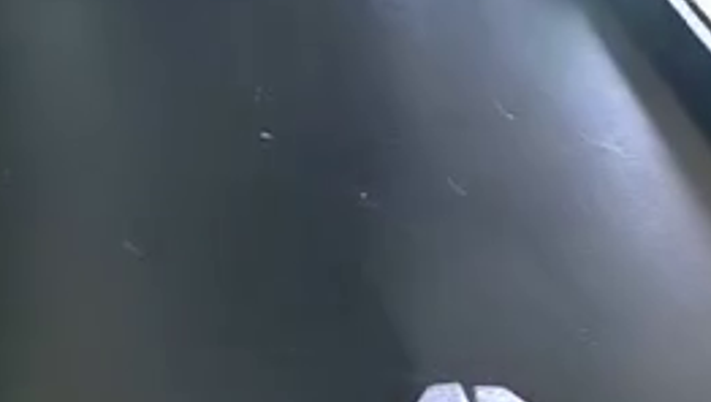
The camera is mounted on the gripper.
How far is the spot at pixel 245,330 from me, looking through this camera? About 26.8 centimeters from the camera.
Estimate the distance between the camera and the spot at pixel 232,340. It's roughly 26.4 centimeters from the lens.
The spot at pixel 340,12 is how far from the camera? It's about 39.9 centimeters away.
Which is closest to the camera between the spot at pixel 443,63 and the spot at pixel 592,256? The closer one is the spot at pixel 592,256.
What is the depth value of the spot at pixel 346,156? I'd say 33.0 centimeters.
